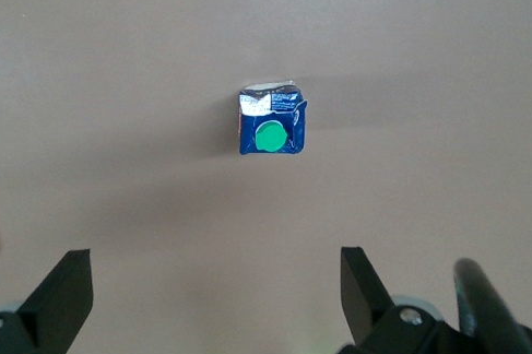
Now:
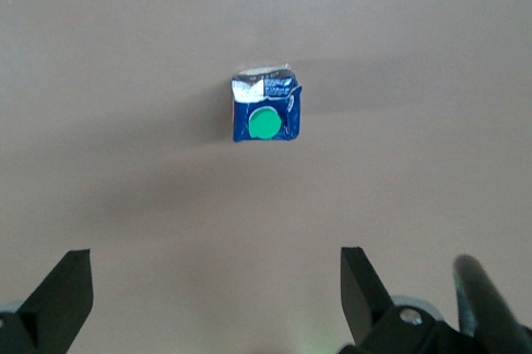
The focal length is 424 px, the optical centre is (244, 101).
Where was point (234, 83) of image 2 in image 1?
[241, 97]
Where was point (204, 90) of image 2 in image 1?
[210, 104]
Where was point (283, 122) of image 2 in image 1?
[288, 136]
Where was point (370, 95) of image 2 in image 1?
[372, 112]
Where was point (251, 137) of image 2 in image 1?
[258, 149]
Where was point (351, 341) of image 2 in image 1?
on the gripper
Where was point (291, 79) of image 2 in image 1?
[297, 94]
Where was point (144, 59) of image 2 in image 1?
[152, 73]
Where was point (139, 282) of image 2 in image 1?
[140, 295]
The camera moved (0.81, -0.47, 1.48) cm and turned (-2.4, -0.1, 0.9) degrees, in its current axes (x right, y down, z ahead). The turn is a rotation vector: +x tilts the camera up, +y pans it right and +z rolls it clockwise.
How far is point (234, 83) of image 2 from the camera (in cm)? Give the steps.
In image 1: (241, 97)
Lens distortion: small
With the camera's turn undone = (241, 97) rotated by (2.4, 0.1, -0.9) degrees = (242, 79)
Shift in x = 242 - 234 = 8 px, too small to triangulate
Depth ≈ 43.2 cm
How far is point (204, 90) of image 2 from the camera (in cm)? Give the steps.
In image 1: (210, 104)
Lens distortion: small
With the camera's turn undone = (210, 104) rotated by (2.4, 0.1, -0.9) degrees = (211, 87)
Shift in x = 211 - 204 = 7 px, too small to triangulate
Depth ≈ 63.3 cm
